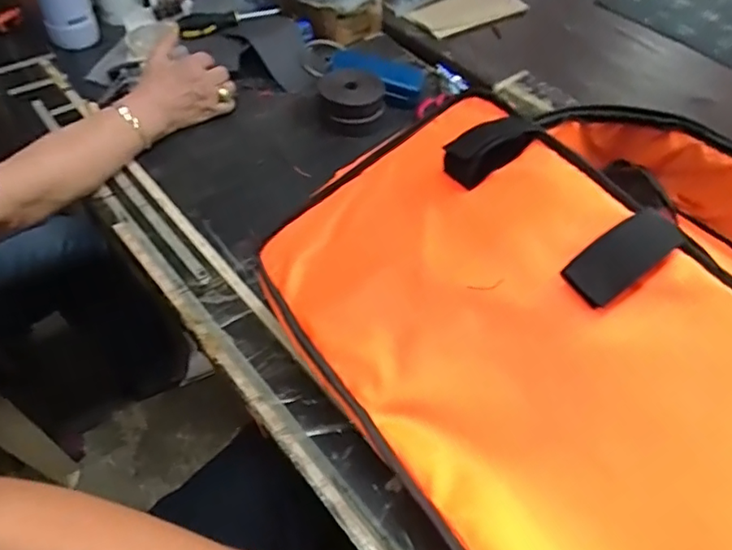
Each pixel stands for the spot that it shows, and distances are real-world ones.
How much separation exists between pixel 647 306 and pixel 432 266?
16.5 cm

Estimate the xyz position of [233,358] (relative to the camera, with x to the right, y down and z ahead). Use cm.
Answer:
(-13.8, 8.7, 59.4)

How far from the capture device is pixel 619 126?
2.462 feet

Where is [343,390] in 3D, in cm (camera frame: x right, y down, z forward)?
(-1.9, 9.5, 46.7)

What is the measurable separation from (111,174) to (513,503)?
24.90 inches

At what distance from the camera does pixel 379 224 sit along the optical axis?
1.705 ft

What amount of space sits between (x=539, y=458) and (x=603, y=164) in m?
0.528

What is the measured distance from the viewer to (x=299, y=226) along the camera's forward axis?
21.25 inches

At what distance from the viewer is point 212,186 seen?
2.515ft

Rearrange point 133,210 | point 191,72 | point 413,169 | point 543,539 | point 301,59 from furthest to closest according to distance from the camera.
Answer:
1. point 301,59
2. point 191,72
3. point 133,210
4. point 413,169
5. point 543,539

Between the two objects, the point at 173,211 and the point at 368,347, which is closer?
the point at 368,347

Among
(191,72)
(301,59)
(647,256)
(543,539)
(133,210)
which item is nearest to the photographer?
(543,539)

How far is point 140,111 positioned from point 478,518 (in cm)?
67.1

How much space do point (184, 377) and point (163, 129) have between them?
2.416 ft

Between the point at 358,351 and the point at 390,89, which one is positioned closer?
the point at 358,351

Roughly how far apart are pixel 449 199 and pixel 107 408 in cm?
112.1

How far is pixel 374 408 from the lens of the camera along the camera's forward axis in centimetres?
44.5

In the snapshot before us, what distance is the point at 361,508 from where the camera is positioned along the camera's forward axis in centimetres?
49.9

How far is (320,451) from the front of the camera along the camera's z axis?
1.741 ft

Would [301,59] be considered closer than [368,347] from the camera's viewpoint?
No

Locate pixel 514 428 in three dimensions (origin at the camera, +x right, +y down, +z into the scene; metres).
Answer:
(0.106, 0.109, 0.408)

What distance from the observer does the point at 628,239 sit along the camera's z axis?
1.373ft

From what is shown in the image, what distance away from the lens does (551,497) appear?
38.4cm
